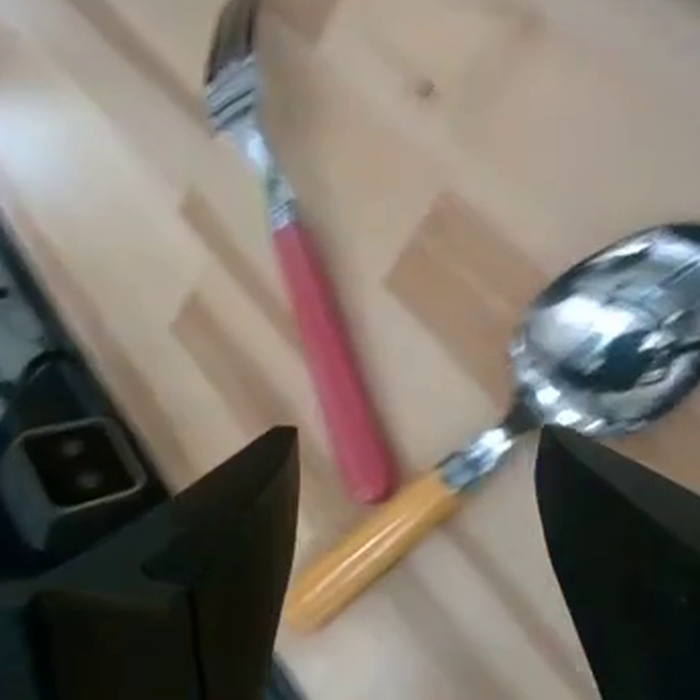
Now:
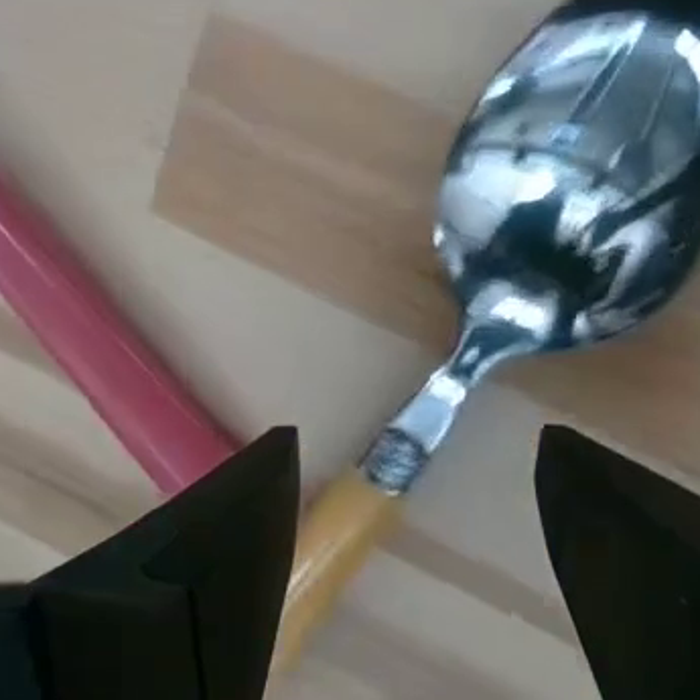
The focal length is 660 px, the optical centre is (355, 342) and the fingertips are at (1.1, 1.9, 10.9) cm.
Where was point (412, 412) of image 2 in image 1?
[477, 446]
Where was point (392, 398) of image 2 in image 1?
[469, 433]
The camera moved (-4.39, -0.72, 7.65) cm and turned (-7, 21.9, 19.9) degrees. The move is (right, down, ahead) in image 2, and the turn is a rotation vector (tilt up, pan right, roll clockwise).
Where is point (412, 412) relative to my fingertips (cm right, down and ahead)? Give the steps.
Match in image 1: (477, 446)
Lens distortion: small
With the camera's turn undone = (477, 446) rotated by (7, -21.9, -19.9) degrees = (240, 362)
Parallax in x = 240 − 412 = -172 px
Pixels from centre = 240 − 355 = -115 px
Depth = (focal length × move right − pixels from centre × move ahead) / parallax = (660 × (-4.39) − (-115) × 7.65) / (-172) = (-2897.4 − (-879.75)) / (-172) = -2017.65 / (-172) = 11.7 cm
Right of the camera = (x − centre x) × depth / focal length = (412 − 355) × 11.7 / 660 = 1.0 cm
Down from the camera = (y − centre y) × depth / focal length = (412 − 342) × 11.7 / 660 = 1.2 cm
From the fingertips = (right, down, depth) − fingertips = (1.0, 1.2, 11.7) − (1.1, 1.9, 10.9) = (-0.1, -0.7, 0.8) cm
Between the fingers? maybe
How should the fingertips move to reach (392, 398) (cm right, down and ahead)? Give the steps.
Match in image 1: (469, 433)
Lens distortion: small
With the camera's turn undone = (469, 433) rotated by (7, -21.9, -19.9) degrees = (229, 352)
Parallax in x = 229 − 392 = -163 px
Pixels from centre = 229 − 355 = -126 px
Depth = (focal length × move right − pixels from centre × move ahead) / parallax = (660 × (-4.39) − (-126) × 7.65) / (-163) = (-2897.4 − (-963.9)) / (-163) = -1933.5 / (-163) = 11.9 cm
Right of the camera = (x − centre x) × depth / focal length = (392 − 355) × 11.9 / 660 = 0.7 cm
Down from the camera = (y − centre y) × depth / focal length = (398 − 342) × 11.9 / 660 = 1.0 cm
From the fingertips = (right, down, depth) − fingertips = (0.7, 1.0, 11.9) − (1.1, 1.9, 10.9) = (-0.4, -0.9, 1.0) cm
Between the fingers? maybe
